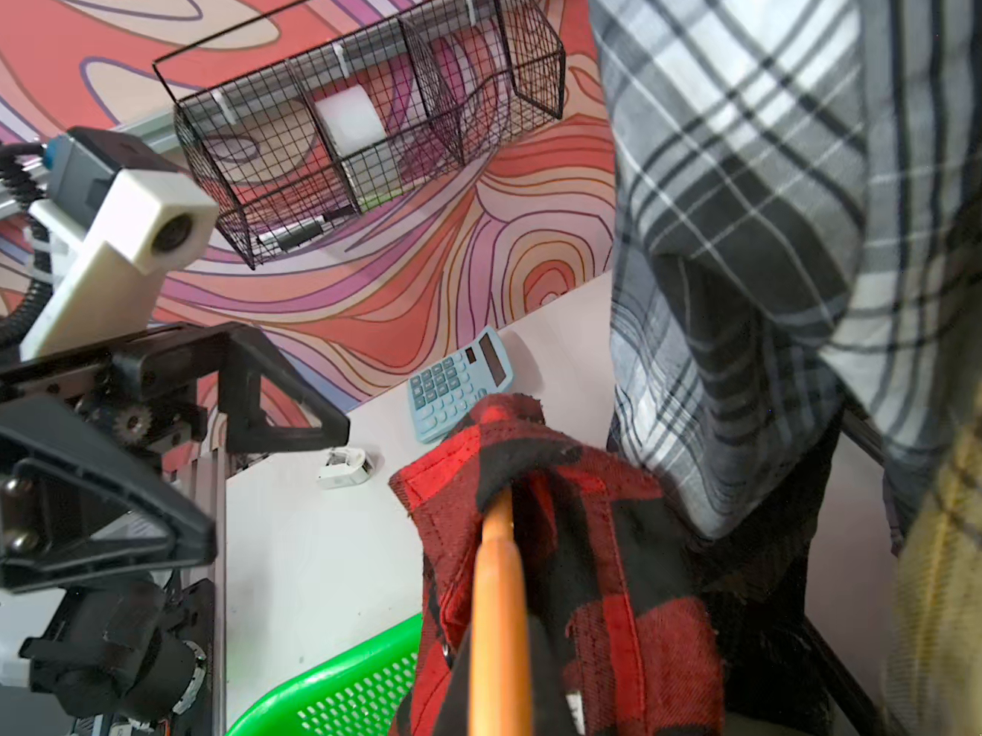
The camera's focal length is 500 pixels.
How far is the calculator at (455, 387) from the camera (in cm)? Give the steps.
Real size ≈ 14.4 cm
Edges: (412, 417), (506, 353)
Apparent size = √((506 - 412)² + (417 - 353)²) = 114 px
Depth = focal length × real size / apparent size = 500 × 14.4 / 114 = 63.2 cm
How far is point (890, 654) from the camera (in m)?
0.14
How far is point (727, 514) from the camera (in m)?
0.17
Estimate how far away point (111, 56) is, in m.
0.48
